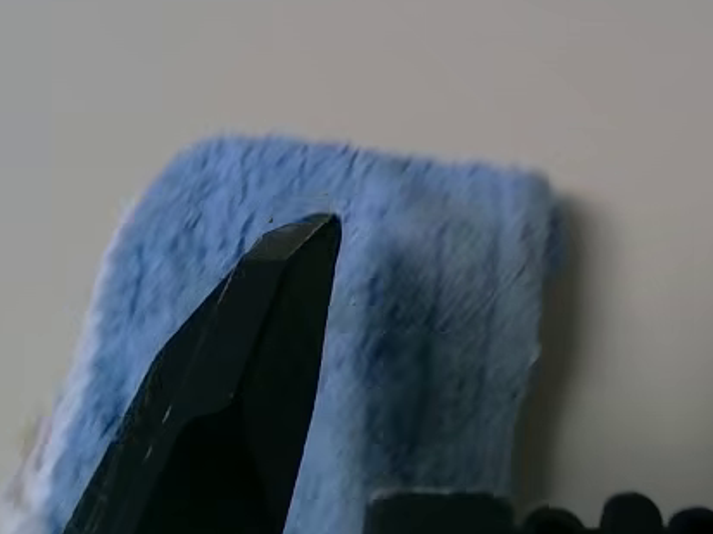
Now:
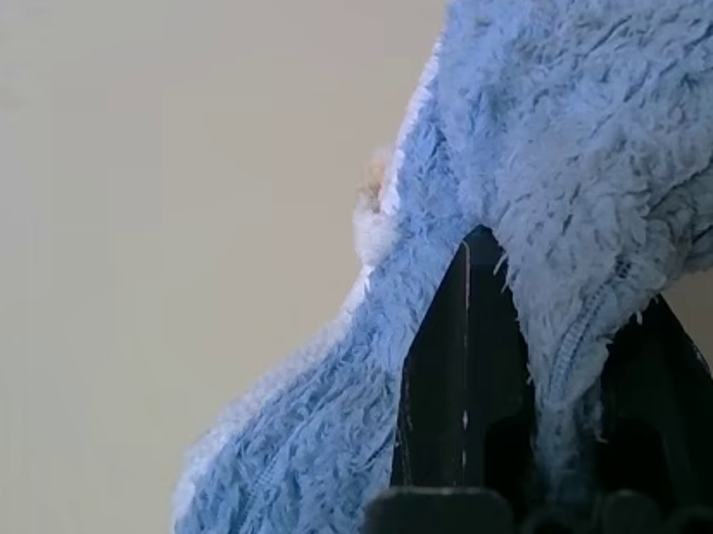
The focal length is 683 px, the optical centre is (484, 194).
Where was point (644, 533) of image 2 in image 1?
on the gripper
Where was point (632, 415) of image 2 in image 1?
on the gripper
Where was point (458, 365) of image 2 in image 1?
on the gripper
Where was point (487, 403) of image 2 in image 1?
on the gripper
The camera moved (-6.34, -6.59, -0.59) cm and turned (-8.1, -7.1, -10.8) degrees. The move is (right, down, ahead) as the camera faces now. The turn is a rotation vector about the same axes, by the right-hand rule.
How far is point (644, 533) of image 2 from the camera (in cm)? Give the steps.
Same point in image 1: it moves with the camera, so can't triangulate
Estimated depth ≈ 5.9 cm
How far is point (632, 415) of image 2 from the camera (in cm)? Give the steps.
Same point in image 1: it moves with the camera, so can't triangulate
Estimated depth ≈ 7.7 cm
